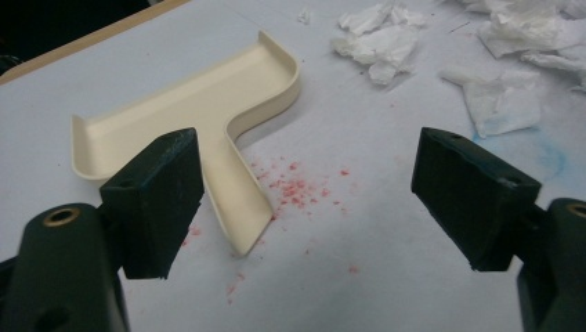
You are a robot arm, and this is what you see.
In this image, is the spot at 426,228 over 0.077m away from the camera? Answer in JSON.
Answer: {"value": true}
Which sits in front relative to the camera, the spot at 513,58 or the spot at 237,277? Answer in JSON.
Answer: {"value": "spot at 237,277"}
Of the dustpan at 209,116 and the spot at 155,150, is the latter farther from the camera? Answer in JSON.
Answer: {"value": false}
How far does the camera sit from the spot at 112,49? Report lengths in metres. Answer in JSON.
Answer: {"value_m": 0.338}
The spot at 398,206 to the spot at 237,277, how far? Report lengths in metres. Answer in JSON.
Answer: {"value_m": 0.094}
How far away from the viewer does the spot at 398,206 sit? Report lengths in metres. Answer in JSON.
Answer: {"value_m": 0.163}
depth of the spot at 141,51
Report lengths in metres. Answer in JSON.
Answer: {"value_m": 0.322}
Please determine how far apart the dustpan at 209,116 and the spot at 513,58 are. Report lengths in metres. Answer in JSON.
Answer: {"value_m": 0.231}
